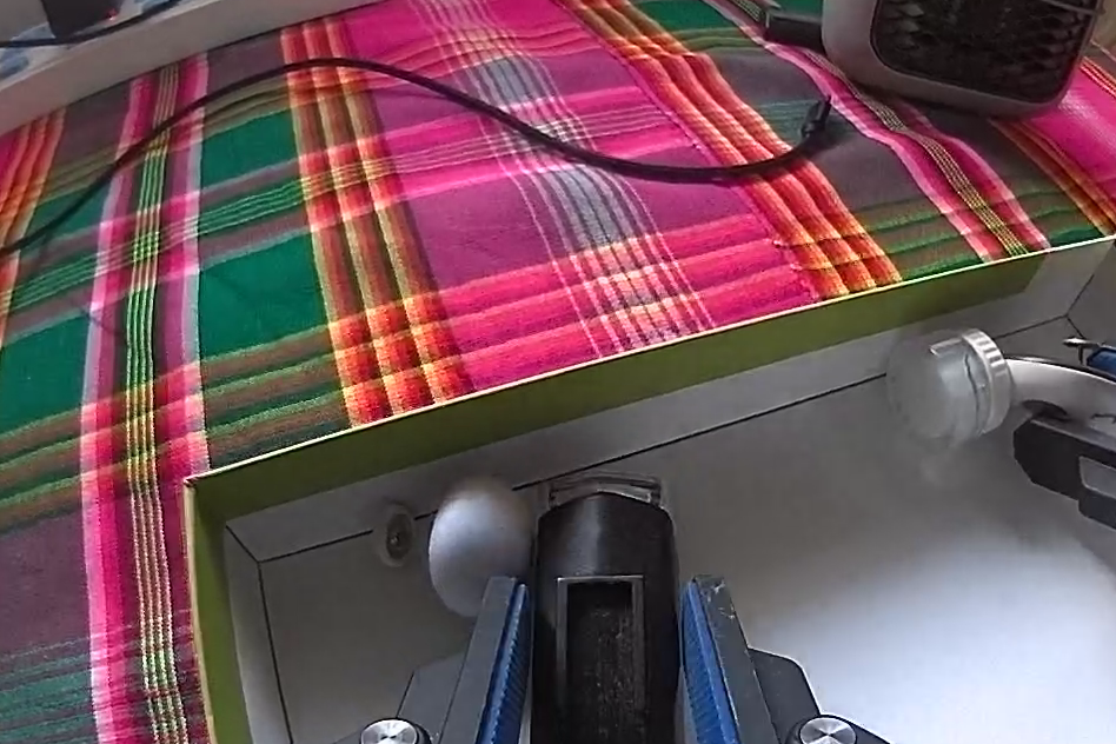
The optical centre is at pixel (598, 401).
Where in 3D space is the grey ball, relative to the camera? Use the camera axes x forward, y right, z down and give the answer in millimetres.
Answer: (121, -20, 21)
Roughly where is the white power strip relative to the camera, in millimetres? Use x forward, y right, z down for the axes and give x, y, z.
Answer: (245, -198, -173)
